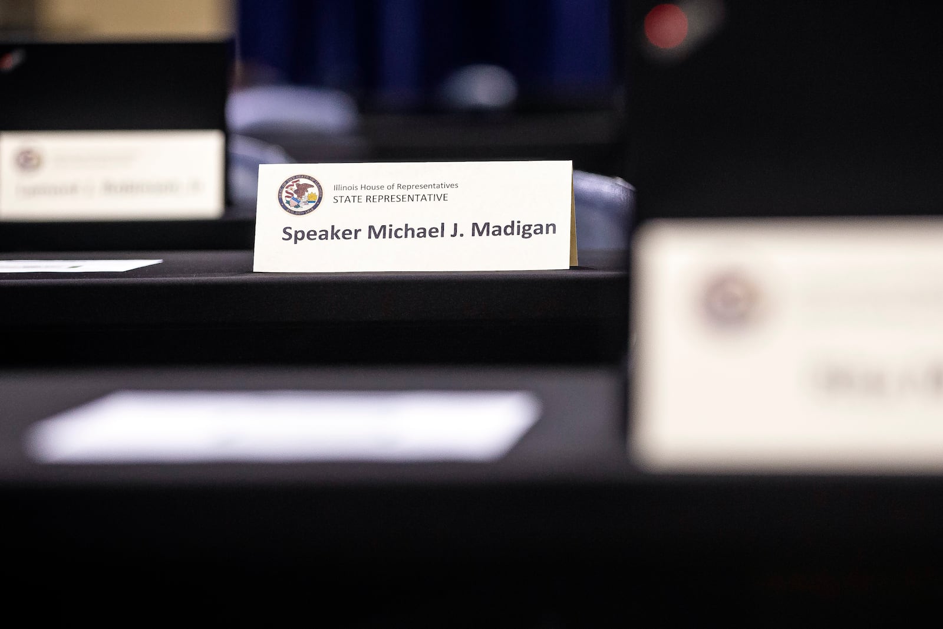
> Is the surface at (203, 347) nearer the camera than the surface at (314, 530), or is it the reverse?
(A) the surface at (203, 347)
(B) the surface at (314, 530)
(B)
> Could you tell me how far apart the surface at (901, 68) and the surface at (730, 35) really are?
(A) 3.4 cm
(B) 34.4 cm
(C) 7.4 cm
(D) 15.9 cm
(C)
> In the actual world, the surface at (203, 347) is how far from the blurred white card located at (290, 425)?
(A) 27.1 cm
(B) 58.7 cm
(A)
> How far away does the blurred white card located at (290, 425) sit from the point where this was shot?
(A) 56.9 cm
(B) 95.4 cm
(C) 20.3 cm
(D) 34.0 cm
(A)
